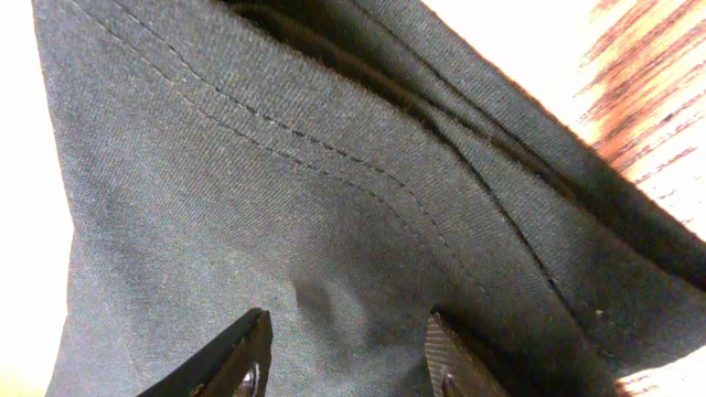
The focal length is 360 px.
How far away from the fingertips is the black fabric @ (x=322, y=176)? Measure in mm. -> 42 mm
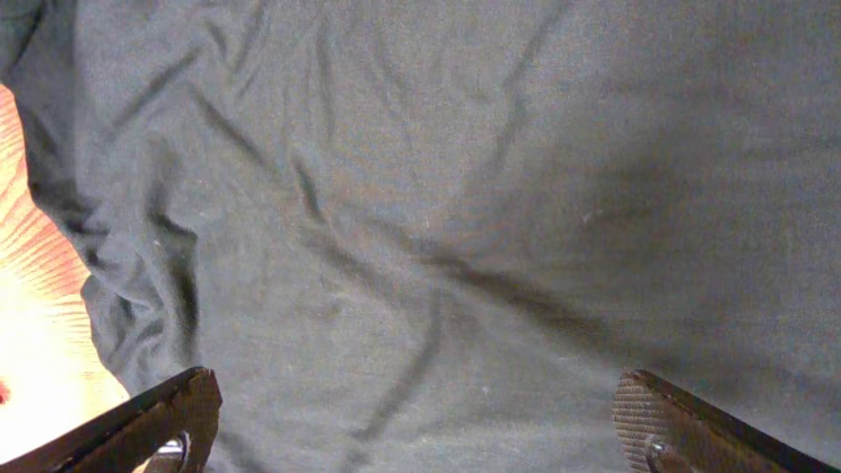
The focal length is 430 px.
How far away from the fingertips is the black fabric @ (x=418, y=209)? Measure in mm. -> 128 mm
